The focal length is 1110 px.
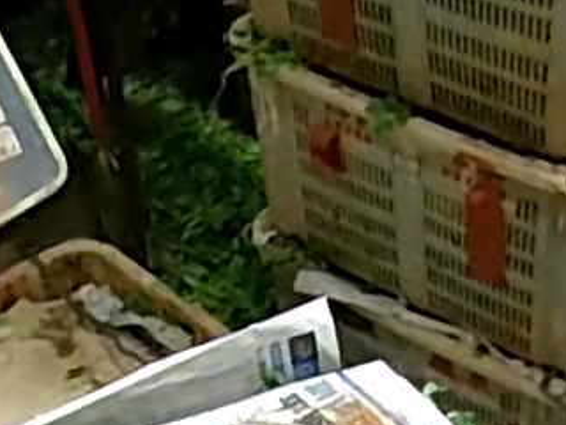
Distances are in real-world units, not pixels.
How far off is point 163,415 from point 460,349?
914 millimetres

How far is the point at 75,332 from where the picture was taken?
1.693 m

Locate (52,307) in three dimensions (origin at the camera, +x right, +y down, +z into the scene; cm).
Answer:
(-35.0, 14.6, 176.3)

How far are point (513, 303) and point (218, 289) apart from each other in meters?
0.789

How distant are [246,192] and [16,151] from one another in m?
1.708

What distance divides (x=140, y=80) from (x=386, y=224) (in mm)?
1336

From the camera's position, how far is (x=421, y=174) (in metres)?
1.462

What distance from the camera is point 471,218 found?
4.677 feet

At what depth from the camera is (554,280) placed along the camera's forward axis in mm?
1414

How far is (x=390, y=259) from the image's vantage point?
5.297ft

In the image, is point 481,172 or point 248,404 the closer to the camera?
point 248,404

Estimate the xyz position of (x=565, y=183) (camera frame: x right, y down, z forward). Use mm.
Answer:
(329, -34, 1263)

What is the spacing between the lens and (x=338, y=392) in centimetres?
73.0

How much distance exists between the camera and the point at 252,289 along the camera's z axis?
209.8 cm

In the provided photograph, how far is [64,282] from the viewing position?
1804 mm

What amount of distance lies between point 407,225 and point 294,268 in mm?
255

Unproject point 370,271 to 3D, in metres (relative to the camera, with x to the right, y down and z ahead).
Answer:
(0.132, 0.089, 1.656)

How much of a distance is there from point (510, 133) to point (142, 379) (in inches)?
29.94

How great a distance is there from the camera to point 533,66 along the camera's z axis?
125.3 cm
